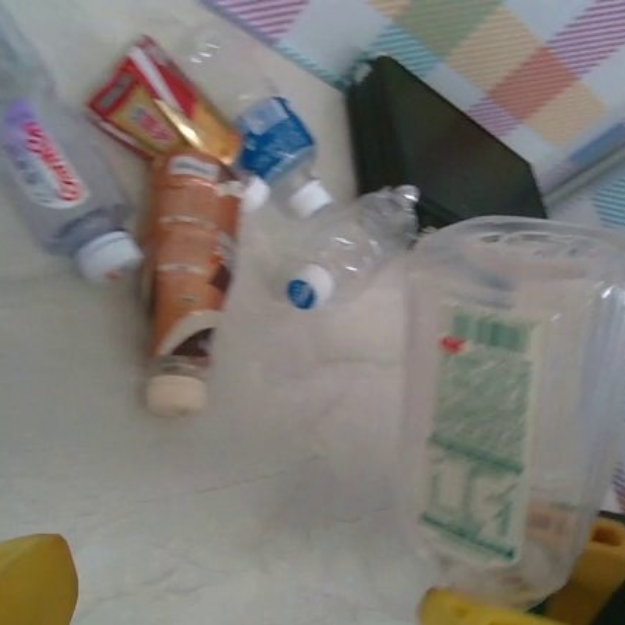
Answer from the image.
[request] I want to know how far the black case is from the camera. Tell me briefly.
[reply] I'd estimate 55.7 centimetres.
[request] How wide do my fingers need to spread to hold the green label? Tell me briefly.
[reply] 2.6 centimetres
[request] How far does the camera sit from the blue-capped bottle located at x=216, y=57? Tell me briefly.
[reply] 42.7 centimetres.
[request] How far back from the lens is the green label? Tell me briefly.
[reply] It's roughly 14.6 centimetres from the lens.
